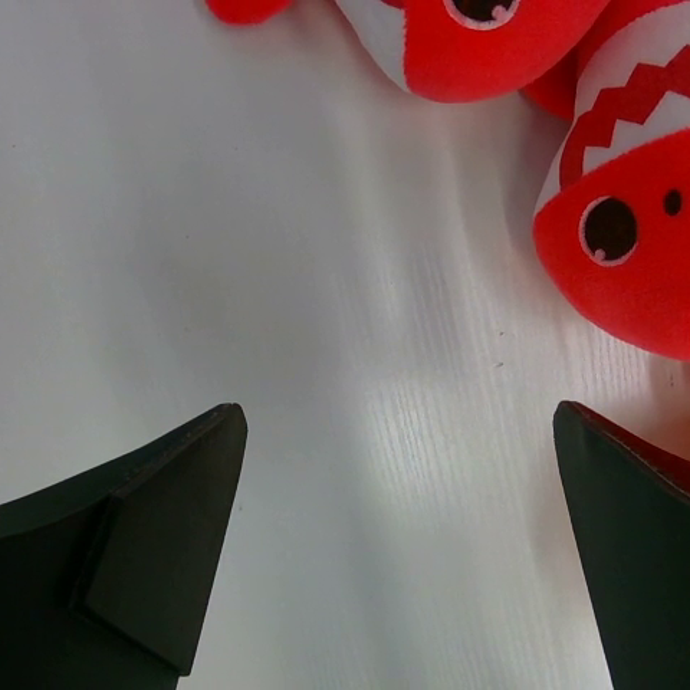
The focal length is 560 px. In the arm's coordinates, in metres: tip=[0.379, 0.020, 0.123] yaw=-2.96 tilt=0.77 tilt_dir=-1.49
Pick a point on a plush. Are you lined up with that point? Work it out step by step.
Plush: at (452, 51)
Where the gripper would land if lowered vertically: (376, 362)
Gap right in the picture ≈ 0.022 m
Gap up in the picture ≈ 0.110 m
Picture right, in the arm's axes = (cos(yaw), sin(yaw)) = (cos(-2.96), sin(-2.96)) = (-0.984, -0.181)
Picture up, in the arm's axes = (-sin(yaw), cos(yaw)) = (0.181, -0.984)
Move = gap right · picture right + gap up · picture up = 0.022 · (-0.984, -0.181) + 0.110 · (0.181, -0.984) = (-0.002, -0.112) m
Target = tip + move = (0.379, 0.020) + (-0.002, -0.112) = (0.377, -0.092) m
Distance to move = √((-0.002)² + (-0.112)²) = 0.112 m
Lined up (within 0.02 m)? 0.112 ≥ 0.02, so no
